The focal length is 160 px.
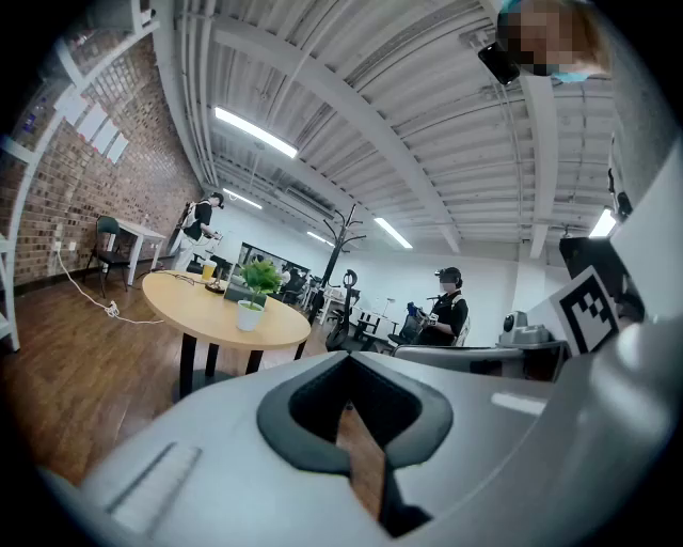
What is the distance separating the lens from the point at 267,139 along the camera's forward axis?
1.515 meters

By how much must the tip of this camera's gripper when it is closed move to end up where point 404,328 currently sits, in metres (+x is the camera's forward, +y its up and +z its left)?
(3.476, -1.275, -1.412)

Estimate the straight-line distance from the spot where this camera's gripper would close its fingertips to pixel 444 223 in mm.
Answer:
3253

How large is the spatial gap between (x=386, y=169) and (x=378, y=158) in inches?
9.69

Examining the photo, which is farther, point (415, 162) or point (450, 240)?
point (450, 240)

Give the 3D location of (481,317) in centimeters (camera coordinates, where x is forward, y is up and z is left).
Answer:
(262.0, -91.4, -276.1)

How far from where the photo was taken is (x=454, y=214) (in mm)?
2606

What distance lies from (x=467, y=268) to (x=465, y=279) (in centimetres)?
24.7

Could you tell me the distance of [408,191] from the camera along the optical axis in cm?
259.7

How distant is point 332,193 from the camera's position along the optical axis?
121.28 inches

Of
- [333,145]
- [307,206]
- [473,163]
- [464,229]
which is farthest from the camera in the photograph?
[307,206]

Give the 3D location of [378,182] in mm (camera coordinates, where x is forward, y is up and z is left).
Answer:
(2656, 1639, -598)

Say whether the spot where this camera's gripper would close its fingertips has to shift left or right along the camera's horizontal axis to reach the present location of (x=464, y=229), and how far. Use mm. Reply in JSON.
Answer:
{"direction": "right", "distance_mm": 2484}

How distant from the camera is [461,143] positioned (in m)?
1.329

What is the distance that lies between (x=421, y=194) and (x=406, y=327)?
2.876m

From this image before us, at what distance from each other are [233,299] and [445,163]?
2740mm

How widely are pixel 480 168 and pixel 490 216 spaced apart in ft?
3.544

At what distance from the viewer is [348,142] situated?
6.521ft

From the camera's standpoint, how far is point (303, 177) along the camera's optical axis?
8.961ft

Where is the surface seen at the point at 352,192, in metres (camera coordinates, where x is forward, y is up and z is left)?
(3.265, 1.729, -0.162)

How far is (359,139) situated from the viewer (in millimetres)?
1878

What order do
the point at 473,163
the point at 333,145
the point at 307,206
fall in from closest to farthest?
1. the point at 473,163
2. the point at 333,145
3. the point at 307,206

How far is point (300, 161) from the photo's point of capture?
2.571 metres

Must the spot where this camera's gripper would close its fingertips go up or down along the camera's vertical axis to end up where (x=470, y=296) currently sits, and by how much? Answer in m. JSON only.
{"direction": "down", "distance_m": 0.452}

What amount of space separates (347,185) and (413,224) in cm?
179.4

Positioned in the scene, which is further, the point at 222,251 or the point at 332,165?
the point at 332,165
